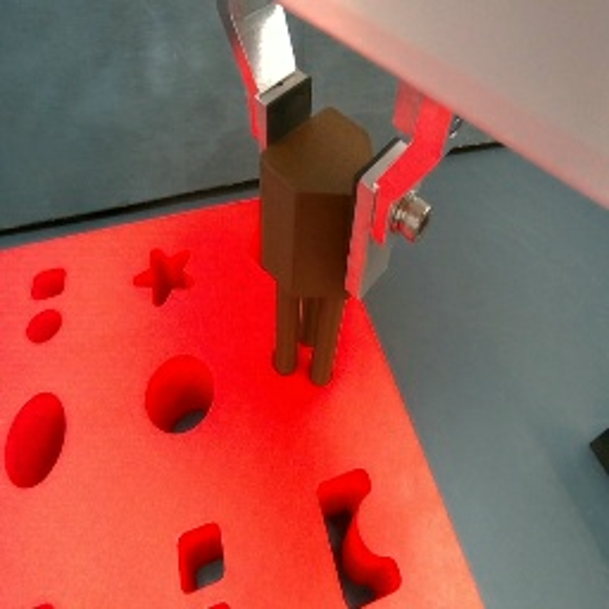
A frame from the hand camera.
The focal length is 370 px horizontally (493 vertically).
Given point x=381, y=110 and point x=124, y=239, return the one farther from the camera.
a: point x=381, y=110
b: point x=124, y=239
a
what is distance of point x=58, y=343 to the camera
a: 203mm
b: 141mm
a
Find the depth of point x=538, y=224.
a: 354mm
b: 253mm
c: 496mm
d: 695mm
a
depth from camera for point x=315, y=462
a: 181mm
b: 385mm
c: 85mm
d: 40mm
a
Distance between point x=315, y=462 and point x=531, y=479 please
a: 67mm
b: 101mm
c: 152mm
c
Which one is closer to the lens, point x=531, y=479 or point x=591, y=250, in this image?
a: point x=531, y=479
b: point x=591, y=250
a
